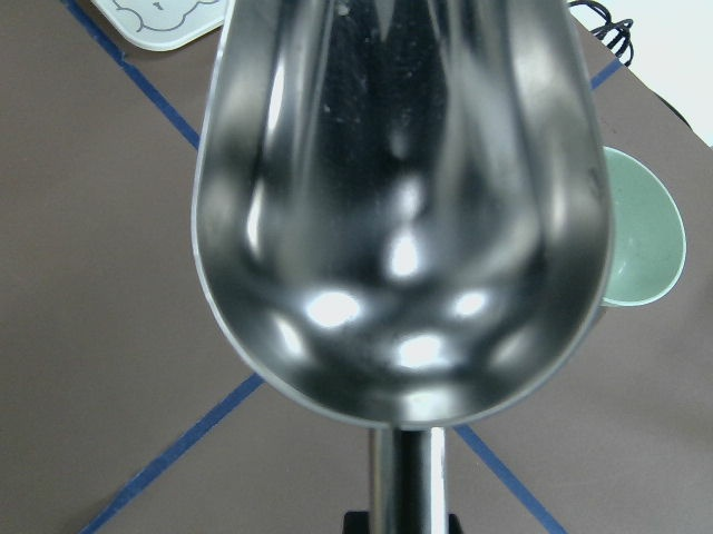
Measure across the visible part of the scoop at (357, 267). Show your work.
Physical size ≈ 11.0 cm
Edge pixels: (198, 267), (607, 267)
Size in pixels = 607 − 198 = 409 px
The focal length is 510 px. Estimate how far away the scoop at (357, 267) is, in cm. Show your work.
Depth = focal length × physical size ÷ size in pixels = 510 × 11.0 ÷ 409 = 13.7 cm
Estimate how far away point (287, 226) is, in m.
0.145
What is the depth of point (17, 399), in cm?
32.4
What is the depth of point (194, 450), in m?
0.337
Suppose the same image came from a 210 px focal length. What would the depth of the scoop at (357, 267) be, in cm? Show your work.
Depth = focal length × physical size ÷ size in pixels = 210 × 11.0 ÷ 409 = 5.6 cm
